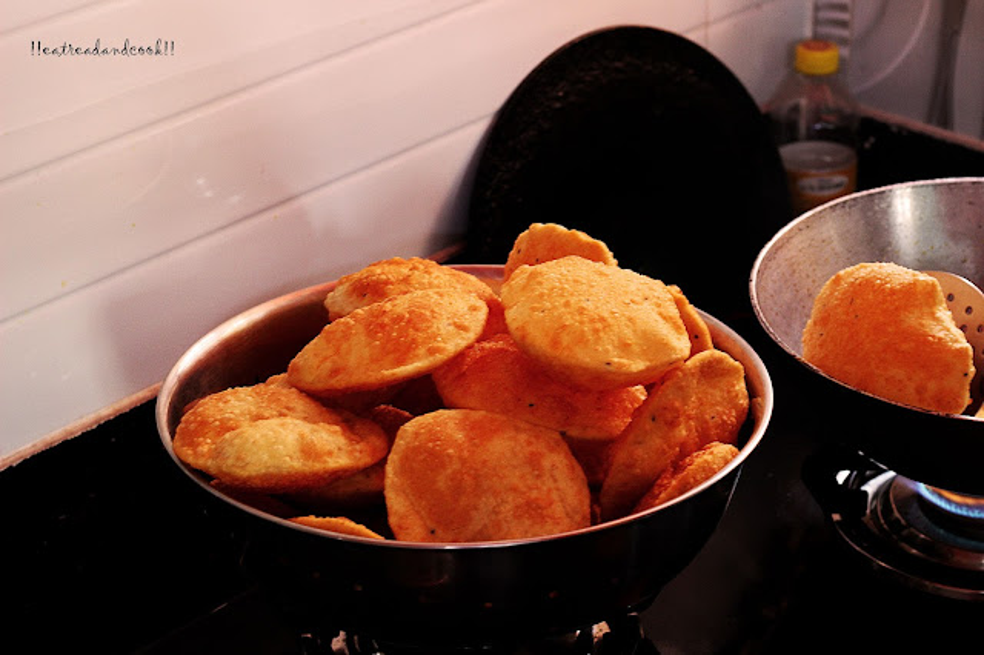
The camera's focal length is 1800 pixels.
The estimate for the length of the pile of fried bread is twenty-eight centimetres.
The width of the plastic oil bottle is six centimetres.
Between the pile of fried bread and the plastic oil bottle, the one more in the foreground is the pile of fried bread.
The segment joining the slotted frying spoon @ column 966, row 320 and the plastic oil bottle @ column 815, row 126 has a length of thirty-five centimetres.
